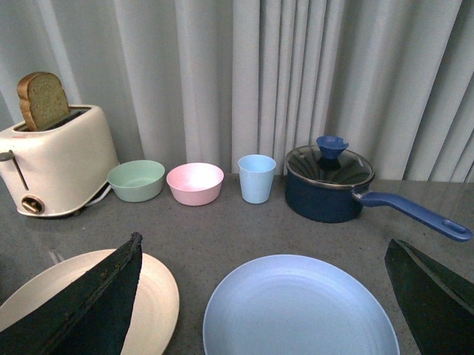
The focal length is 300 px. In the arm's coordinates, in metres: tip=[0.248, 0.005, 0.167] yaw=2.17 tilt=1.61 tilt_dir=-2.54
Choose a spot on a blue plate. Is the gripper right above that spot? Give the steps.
Blue plate: at (300, 311)
Spot straight below the gripper: below the picture
Offset right in the picture ≈ 0.068 m
Offset up in the picture ≈ 0.186 m
Picture right, in the arm's axes = (cos(yaw), sin(yaw)) = (cos(2.17), sin(2.17)) = (-0.564, 0.826)
Picture up, in the arm's axes = (-sin(yaw), cos(yaw)) = (-0.826, -0.564)
Move = offset right × picture right + offset up × picture up = 0.068 × (-0.564, 0.826) + 0.186 × (-0.826, -0.564) = (-0.192, -0.049) m
Target = tip + move = (0.248, 0.005) + (-0.192, -0.049) = (0.056, -0.044) m
Length of the move = √((-0.192)² + (-0.049)²) = 0.198 m
Lined up (within 0.02 m)? 0.198 ≥ 0.02, so no
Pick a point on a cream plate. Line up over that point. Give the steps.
Cream plate: at (159, 299)
Spot straight below the gripper: below the picture
Offset right in the picture ≈ -0.119 m
Offset up in the picture ≈ 0.193 m
Picture right, in the arm's axes = (cos(yaw), sin(yaw)) = (cos(2.17), sin(2.17)) = (-0.564, 0.826)
Picture up, in the arm's axes = (-sin(yaw), cos(yaw)) = (-0.826, -0.564)
Move = offset right × picture right + offset up × picture up = -0.119 × (-0.564, 0.826) + 0.193 × (-0.826, -0.564) = (-0.092, -0.207) m
Target = tip + move = (0.248, 0.005) + (-0.092, -0.207) = (0.156, -0.202) m
Length of the move = √((-0.092)² + (-0.207)²) = 0.227 m
Lined up before the move (within 0.02 m)? 0.227 ≥ 0.02, so no
